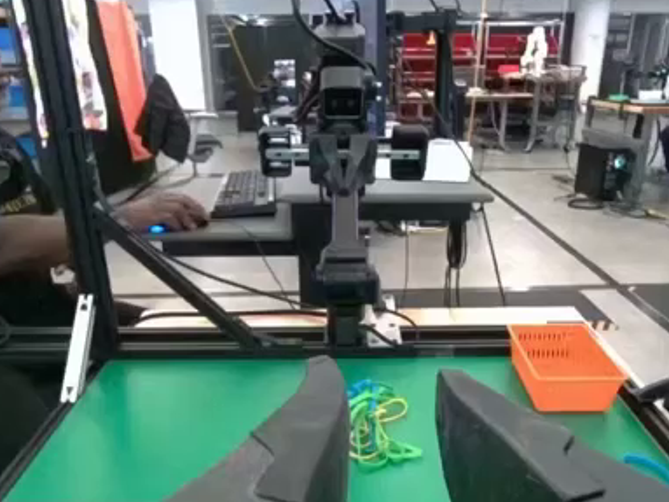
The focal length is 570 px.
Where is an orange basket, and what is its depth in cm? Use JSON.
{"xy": [575, 361], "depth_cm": 79.8}
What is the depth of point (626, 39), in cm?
483.3
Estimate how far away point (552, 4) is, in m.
4.814
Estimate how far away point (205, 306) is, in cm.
81.4
